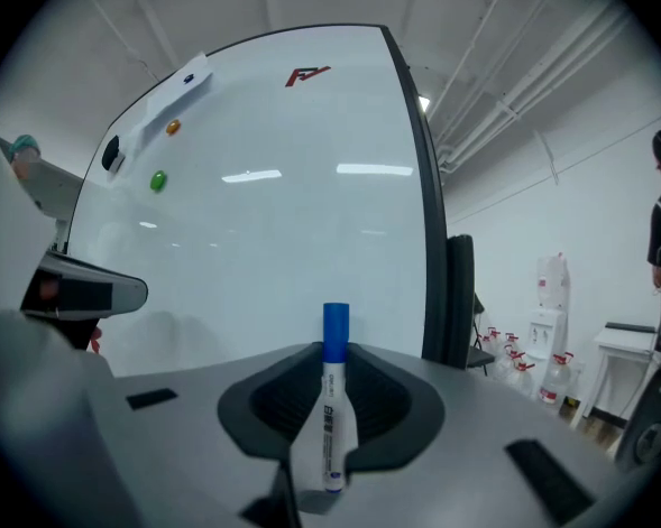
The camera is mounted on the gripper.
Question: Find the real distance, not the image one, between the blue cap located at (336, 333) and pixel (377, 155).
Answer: 16.3 cm

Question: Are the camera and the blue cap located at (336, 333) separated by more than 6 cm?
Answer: yes

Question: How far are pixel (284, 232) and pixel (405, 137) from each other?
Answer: 16.0 cm

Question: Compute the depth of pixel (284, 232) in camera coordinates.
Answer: 14.5 cm

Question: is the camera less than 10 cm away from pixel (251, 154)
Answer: no

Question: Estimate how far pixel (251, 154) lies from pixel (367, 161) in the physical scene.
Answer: 12.4 cm

